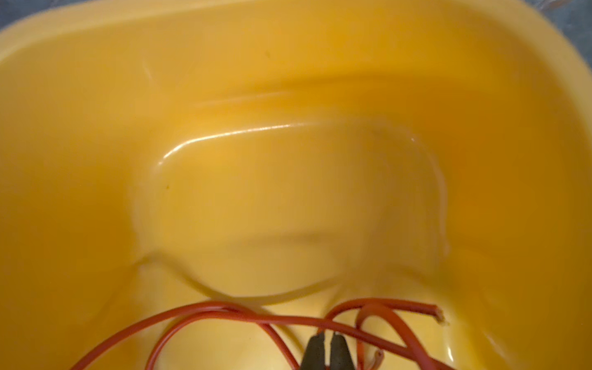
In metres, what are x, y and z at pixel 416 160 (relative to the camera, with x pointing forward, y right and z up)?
(0.109, 0.050, 0.009)

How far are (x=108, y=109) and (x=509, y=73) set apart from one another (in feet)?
0.368

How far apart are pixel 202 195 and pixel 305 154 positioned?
0.049m

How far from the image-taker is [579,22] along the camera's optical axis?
0.103 metres

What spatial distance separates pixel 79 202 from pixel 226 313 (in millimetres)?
68

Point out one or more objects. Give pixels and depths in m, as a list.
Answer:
- orange bin (53, 83): 0.081 m

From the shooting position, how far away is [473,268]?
0.095 meters

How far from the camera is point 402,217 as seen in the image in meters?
0.111

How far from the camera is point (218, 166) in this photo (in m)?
0.125

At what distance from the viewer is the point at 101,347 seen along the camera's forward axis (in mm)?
112

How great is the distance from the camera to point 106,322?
0.376 ft

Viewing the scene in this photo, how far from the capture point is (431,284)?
10.8cm

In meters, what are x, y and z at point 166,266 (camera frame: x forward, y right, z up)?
(0.130, -0.057, -0.035)

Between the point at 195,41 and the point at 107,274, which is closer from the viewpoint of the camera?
the point at 195,41

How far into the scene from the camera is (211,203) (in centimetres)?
12.7

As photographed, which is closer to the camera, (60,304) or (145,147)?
(60,304)

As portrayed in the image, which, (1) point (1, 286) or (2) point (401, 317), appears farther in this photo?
(2) point (401, 317)

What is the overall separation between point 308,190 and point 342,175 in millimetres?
16
